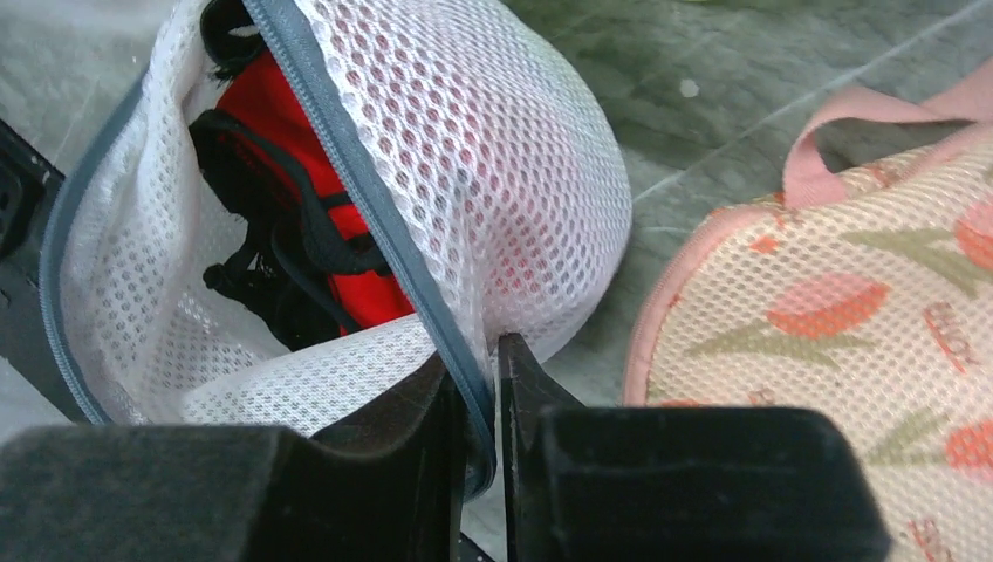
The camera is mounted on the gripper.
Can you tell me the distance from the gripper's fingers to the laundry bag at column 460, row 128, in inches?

Looks like 2.5 in.

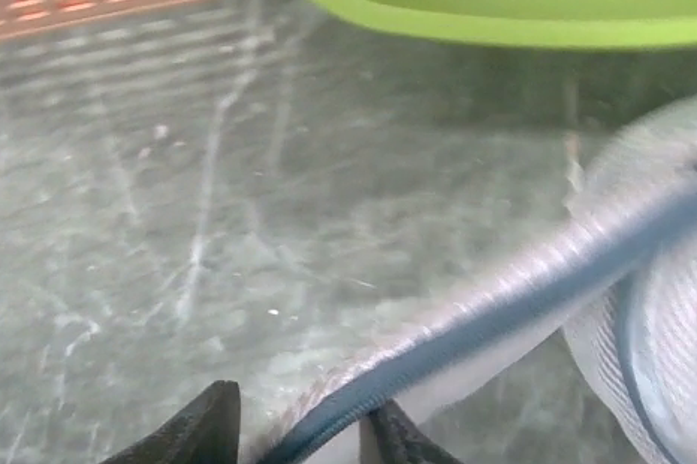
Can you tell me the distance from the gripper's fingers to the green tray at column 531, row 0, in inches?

Looks like 8.9 in.

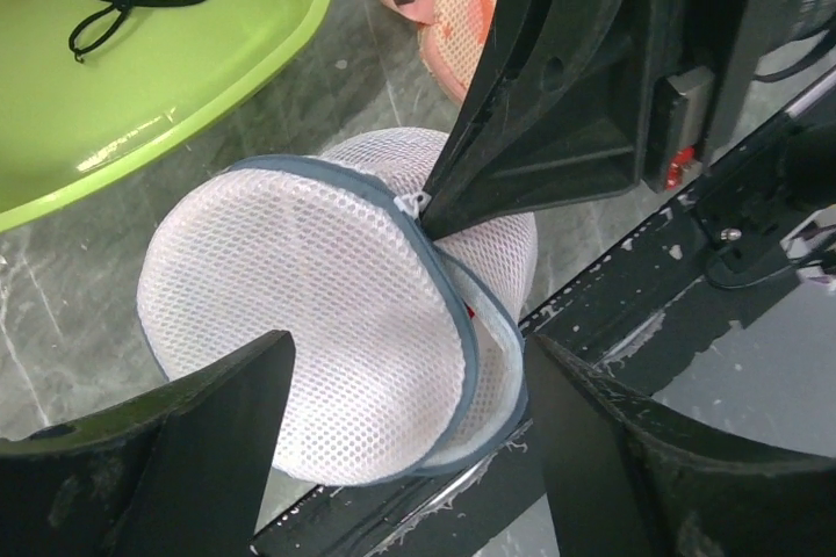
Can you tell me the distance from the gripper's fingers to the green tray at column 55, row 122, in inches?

Looks like 12.0 in.

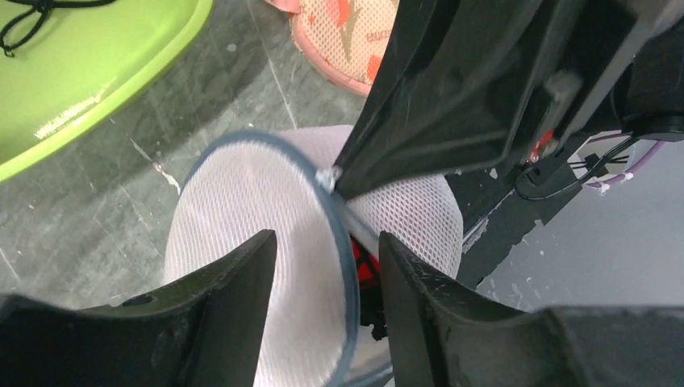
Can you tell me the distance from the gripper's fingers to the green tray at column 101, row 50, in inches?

Looks like 10.4 in.

